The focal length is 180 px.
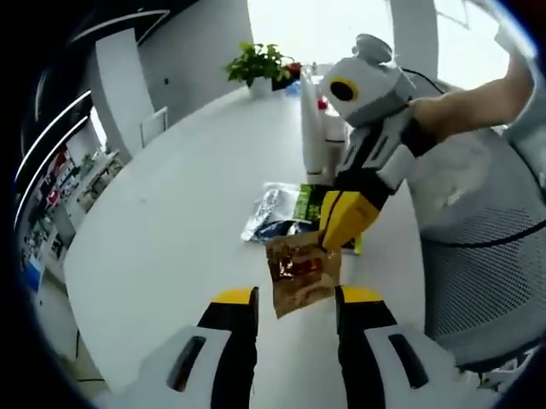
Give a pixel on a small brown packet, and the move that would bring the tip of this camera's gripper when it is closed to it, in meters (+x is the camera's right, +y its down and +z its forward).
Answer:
(302,273), offset (0.011, -0.004, 0.002)

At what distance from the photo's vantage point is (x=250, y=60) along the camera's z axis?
2.345ft

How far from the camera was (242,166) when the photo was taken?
0.37 metres

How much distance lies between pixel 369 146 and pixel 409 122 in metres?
0.05

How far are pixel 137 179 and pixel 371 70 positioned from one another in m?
0.71

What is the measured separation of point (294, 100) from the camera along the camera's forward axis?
0.72 metres

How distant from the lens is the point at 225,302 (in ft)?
0.27

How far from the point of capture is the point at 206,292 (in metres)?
0.20

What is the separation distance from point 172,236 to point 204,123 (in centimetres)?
66.7

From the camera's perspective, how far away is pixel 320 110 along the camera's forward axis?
23.0cm

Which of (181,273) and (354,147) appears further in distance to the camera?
(181,273)

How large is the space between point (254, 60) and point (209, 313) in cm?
108.7

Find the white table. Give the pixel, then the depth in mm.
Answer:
[171, 221], 291 mm

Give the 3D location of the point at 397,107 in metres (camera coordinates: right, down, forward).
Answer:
(0.087, -0.083, 0.111)

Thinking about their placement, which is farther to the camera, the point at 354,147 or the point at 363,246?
the point at 363,246

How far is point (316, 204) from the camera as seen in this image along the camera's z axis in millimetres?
264

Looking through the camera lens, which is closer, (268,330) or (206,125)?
(268,330)

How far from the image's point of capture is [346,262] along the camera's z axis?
0.664 feet

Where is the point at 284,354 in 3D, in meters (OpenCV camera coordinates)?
(-0.006, 0.148, 0.140)
